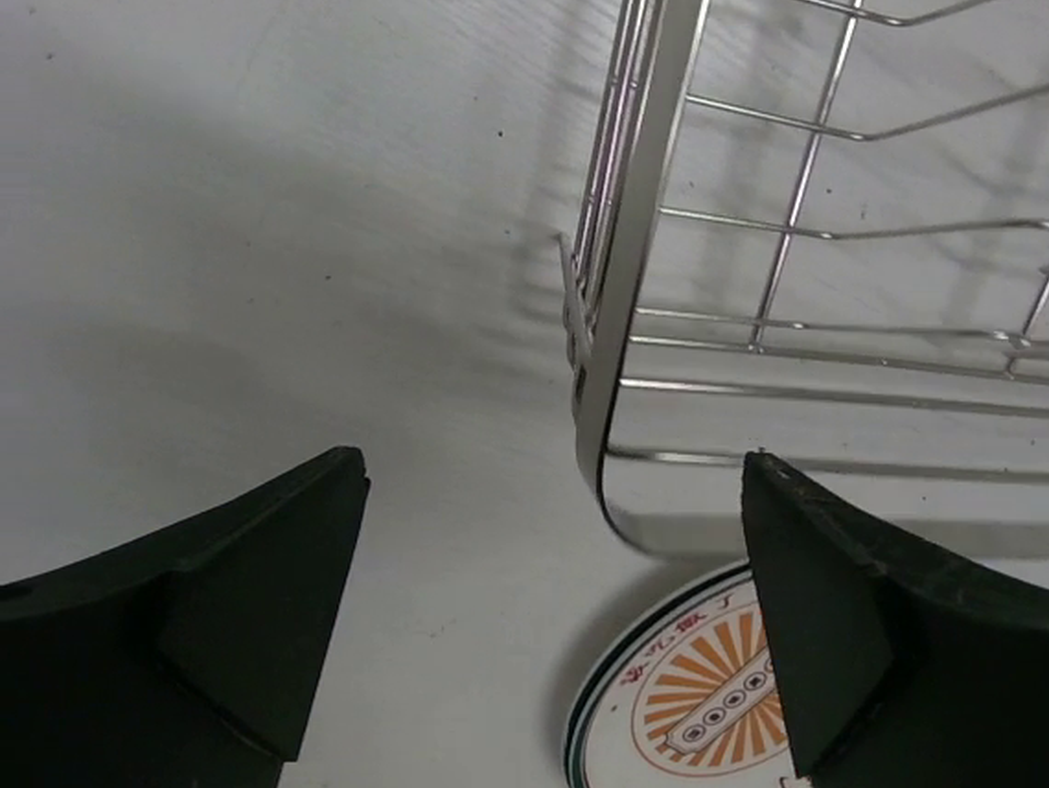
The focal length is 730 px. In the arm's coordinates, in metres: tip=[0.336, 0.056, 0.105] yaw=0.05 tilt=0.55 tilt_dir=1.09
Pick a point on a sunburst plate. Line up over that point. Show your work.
Sunburst plate: pixel (709, 713)
Spot straight below the gripper: (475, 325)
Gap right in the picture: about 0.099 m
Gap up in the picture: about -0.204 m
Picture right, in the arm's axes = (cos(yaw), sin(yaw)) = (cos(0.05), sin(0.05)) = (0.999, 0.050)
Picture up, in the arm's axes = (-sin(yaw), cos(yaw)) = (-0.050, 0.999)
Move = gap right * picture right + gap up * picture up = 0.099 * (0.999, 0.050) + (-0.204) * (-0.050, 0.999) = (0.109, -0.199) m
Goal = tip + move = (0.336, 0.056) + (0.109, -0.199) = (0.445, -0.143) m
Length of the move = sqrt(0.109^2 + (-0.199)^2) = 0.227 m
Lined up already (within 0.02 m)? 0.227 >= 0.02, so no
